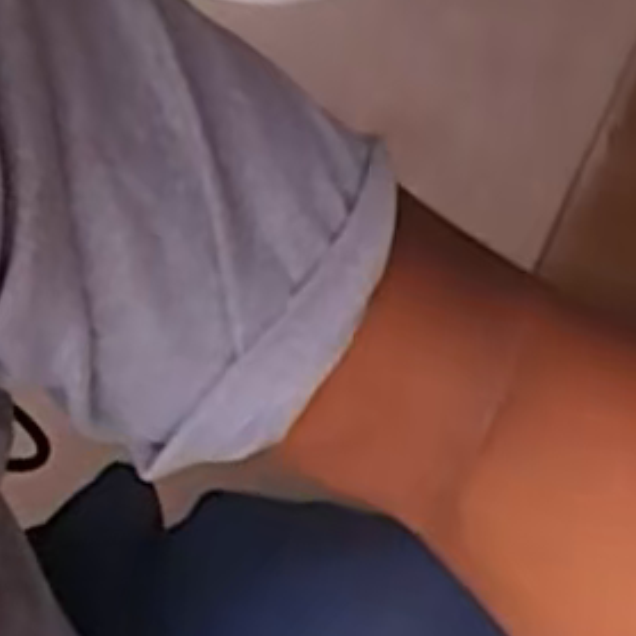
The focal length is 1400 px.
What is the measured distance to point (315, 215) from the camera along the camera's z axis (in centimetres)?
32.5

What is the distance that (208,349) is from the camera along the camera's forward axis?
0.326m

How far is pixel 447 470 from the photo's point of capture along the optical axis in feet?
1.206

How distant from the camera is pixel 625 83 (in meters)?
1.465

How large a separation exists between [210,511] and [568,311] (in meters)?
0.217

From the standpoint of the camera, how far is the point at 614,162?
1346 mm

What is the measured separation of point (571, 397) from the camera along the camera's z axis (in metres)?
0.370

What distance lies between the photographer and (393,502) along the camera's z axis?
387 millimetres

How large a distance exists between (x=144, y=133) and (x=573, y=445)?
0.142m

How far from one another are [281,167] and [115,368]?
0.061 meters

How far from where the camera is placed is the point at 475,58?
1.489 meters

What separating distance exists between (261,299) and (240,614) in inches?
7.73

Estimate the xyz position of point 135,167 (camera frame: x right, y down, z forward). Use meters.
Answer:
(-0.039, -0.032, 0.299)

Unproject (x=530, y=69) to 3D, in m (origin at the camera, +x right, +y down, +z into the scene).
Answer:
(0.224, -0.263, 1.456)

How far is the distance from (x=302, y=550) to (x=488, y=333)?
166 millimetres

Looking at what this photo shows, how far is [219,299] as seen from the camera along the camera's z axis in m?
0.319

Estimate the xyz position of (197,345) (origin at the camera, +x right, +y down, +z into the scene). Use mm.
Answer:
(-28, 6, 325)

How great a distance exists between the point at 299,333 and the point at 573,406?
87mm
